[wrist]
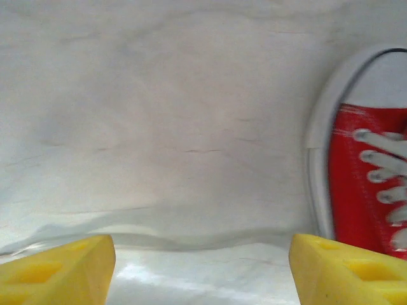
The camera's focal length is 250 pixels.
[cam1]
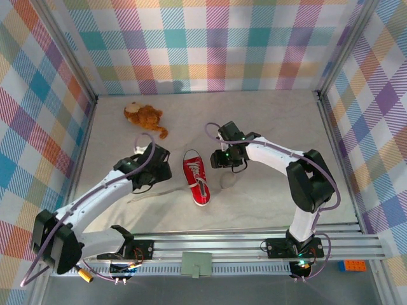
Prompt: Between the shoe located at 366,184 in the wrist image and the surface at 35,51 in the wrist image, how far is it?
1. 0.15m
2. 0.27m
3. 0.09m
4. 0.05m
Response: 2. 0.27m

